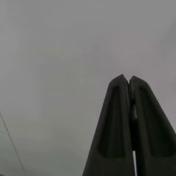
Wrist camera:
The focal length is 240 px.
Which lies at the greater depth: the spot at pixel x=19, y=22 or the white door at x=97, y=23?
The spot at pixel x=19, y=22.
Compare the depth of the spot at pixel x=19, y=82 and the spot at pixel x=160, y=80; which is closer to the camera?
The spot at pixel x=160, y=80.
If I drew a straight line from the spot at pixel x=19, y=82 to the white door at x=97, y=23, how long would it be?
Roughly 7.6 inches.
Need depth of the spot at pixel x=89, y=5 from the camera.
Roughly 10.8 inches.
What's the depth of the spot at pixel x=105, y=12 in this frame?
Roughly 10.7 inches.
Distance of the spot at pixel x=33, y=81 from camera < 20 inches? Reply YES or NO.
YES.
